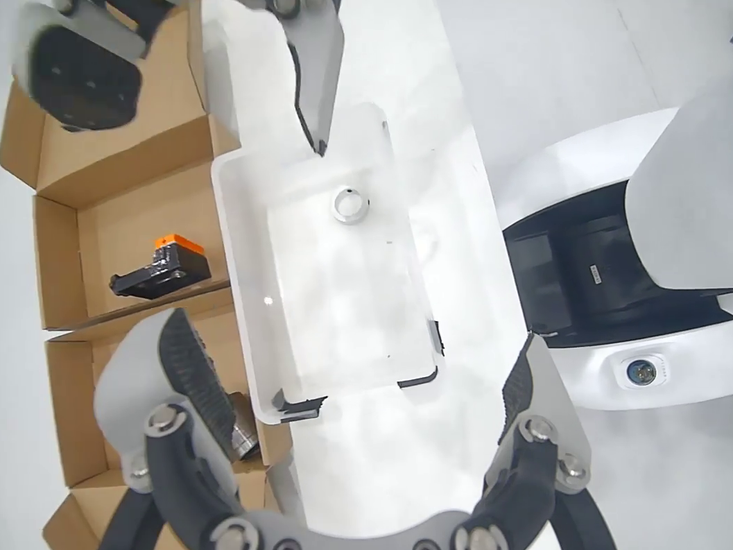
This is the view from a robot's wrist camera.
Q1. how wide the white tray at (331, 302) is (mm)? Roughly is fine.
A1. 218 mm

